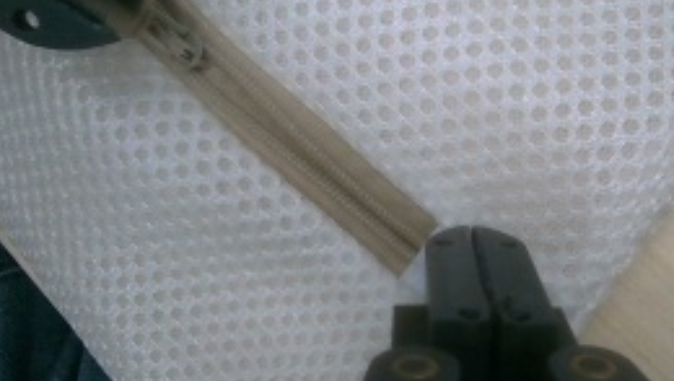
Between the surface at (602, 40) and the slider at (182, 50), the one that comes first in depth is the surface at (602, 40).
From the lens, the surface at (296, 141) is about 4.7 in away.
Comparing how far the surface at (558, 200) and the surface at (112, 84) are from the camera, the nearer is the surface at (558, 200).
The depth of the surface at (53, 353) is 8.2 in.
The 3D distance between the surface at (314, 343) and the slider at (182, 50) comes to 2.7 in.
